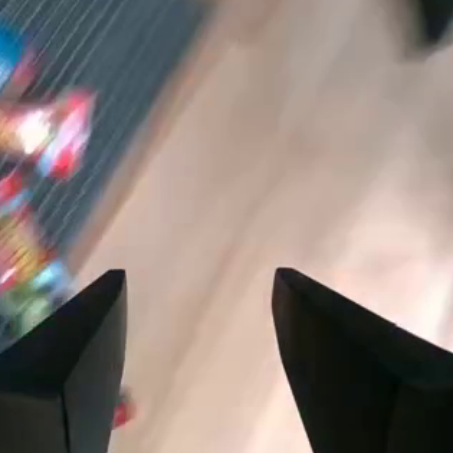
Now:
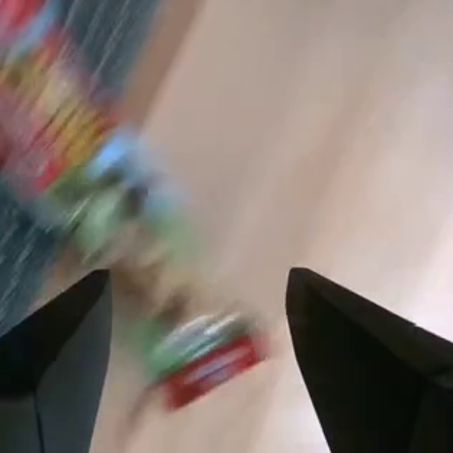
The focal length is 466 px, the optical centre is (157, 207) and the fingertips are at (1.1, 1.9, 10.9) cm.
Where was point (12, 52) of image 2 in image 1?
out of view
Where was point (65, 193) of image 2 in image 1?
[16, 297]
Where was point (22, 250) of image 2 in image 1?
out of view
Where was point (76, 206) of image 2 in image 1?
[21, 304]
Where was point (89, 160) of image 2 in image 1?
[33, 278]
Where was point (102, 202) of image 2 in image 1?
[36, 303]
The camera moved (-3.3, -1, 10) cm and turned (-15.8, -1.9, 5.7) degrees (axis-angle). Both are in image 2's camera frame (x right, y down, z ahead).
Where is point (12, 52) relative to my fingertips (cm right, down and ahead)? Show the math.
Same point in image 1: out of view, so can't triangulate
Depth ≈ 12.6 cm
Right of the camera = (x − centre x) × depth ÷ focal length = (12 − 157) × 12.6 ÷ 466 = -3.9 cm
Down from the camera = (y − centre y) × depth ÷ focal length = (52 − 207) × 12.6 ÷ 466 = -4.2 cm
From the fingertips = (right, down, depth) − fingertips = (-3.9, -4.2, 12.6) − (1.1, 1.9, 10.9) = (-5.0, -6.1, 1.7) cm
Between the fingers? no
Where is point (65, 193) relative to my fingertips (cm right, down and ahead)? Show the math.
Same point in image 1: (16, 297)
Lens distortion: small
Without the rotation = (16, 297) rotated by (15.8, 1.9, -5.7) degrees = (38, 180)
Shift in x = 38 − 65 = -27 px
Pixels from centre = 38 − 157 = -119 px
Depth = (focal length × move right − pixels from centre × move ahead) ÷ shift = (466 × (-3.3) − (-119) × 10) ÷ (-27) = (-1537.8 − (-1190)) ÷ (-27) = -347.8 ÷ (-27) = 12.9 cm
Right of the camera = (x − centre x) × depth ÷ focal length = (65 − 157) × 12.9 ÷ 466 = -2.5 cm
Down from the camera = (y − centre y) × depth ÷ focal length = (193 − 207) × 12.9 ÷ 466 = -0.4 cm
From the fingertips = (right, down, depth) − fingertips = (-2.5, -0.4, 12.9) − (1.1, 1.9, 10.9) = (-3.6, -2.3, 2.0) cm
Between the fingers? no
